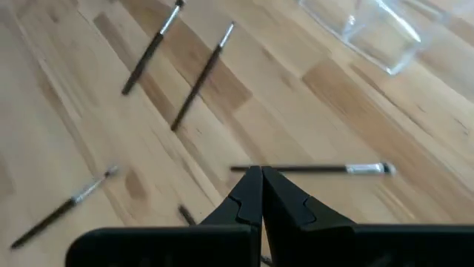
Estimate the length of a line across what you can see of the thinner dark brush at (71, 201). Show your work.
Actual size ≈ 13.7 cm
Edges: (10, 248), (117, 168)
Apparent size = sqrt((117 - 10)^2 + (248 - 168)^2) = 134 px
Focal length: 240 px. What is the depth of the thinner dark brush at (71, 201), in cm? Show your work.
Depth = focal length * actual size / apparent size = 240 * 13.7 / 134 = 24.5 cm
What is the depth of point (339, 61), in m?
0.24
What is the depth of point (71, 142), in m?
0.27
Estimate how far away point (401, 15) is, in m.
0.24
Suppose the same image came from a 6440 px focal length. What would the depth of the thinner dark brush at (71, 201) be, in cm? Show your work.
Depth = focal length * actual size / apparent size = 6440 * 13.7 / 134 = 658.4 cm
